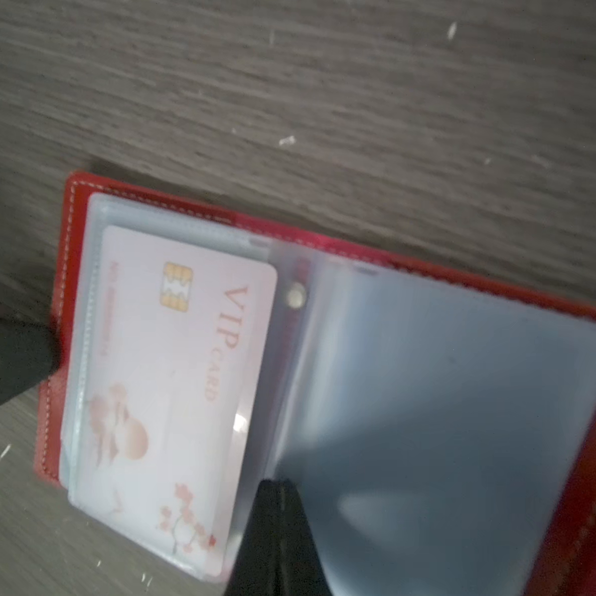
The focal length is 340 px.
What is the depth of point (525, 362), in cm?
7.2
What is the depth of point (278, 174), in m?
0.090
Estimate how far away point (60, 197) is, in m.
0.116
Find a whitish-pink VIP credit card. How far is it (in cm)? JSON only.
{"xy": [179, 376], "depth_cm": 9.1}
